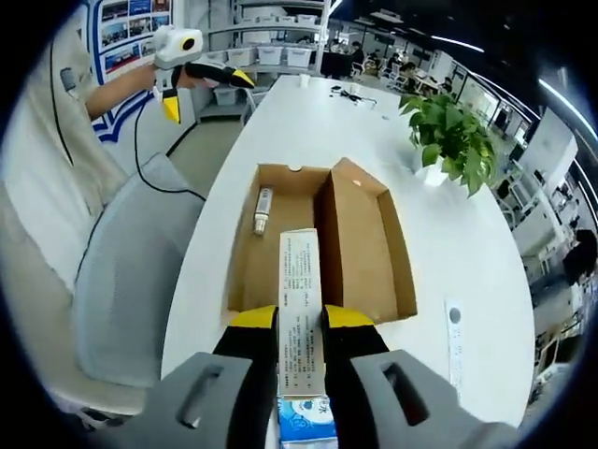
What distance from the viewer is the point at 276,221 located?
1.359 feet

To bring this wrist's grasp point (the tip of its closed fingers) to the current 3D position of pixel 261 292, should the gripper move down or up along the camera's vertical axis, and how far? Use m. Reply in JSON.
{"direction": "down", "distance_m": 0.069}

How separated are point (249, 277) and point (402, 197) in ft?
1.473

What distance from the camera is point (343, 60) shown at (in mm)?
1941

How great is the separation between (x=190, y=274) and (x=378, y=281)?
13.74 inches

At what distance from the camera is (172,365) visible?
21.7cm

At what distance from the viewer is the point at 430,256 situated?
39.6 centimetres

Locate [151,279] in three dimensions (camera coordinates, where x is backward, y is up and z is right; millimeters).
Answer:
(-284, -111, -280)

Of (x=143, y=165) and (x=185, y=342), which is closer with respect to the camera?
(x=185, y=342)

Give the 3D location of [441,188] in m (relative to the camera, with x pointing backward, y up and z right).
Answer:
(-0.561, 0.114, 0.503)

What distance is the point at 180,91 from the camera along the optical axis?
151.3cm

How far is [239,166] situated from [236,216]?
174mm

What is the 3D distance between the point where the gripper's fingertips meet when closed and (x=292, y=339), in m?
0.033

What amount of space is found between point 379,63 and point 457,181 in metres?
6.321

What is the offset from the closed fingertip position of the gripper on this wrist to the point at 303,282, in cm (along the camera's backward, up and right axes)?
(0.2, 1.5, -0.9)

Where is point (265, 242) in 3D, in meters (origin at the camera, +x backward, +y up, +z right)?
(-0.382, -0.043, -0.067)

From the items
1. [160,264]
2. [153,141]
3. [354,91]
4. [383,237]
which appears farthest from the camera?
[153,141]

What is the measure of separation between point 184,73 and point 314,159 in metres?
0.421

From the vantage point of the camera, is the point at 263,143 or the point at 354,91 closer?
the point at 263,143

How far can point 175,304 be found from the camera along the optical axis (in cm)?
28.7

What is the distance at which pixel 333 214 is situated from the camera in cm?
34.5

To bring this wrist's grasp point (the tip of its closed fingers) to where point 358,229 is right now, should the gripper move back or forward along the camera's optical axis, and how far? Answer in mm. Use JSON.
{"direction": "forward", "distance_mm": 220}

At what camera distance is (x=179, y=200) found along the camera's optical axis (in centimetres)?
36.5

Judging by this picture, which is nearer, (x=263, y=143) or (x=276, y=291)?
(x=276, y=291)

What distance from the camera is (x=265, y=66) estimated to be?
5.485ft

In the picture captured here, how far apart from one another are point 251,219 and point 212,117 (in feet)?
8.649

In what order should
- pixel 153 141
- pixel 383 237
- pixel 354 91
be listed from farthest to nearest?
pixel 153 141 > pixel 354 91 > pixel 383 237
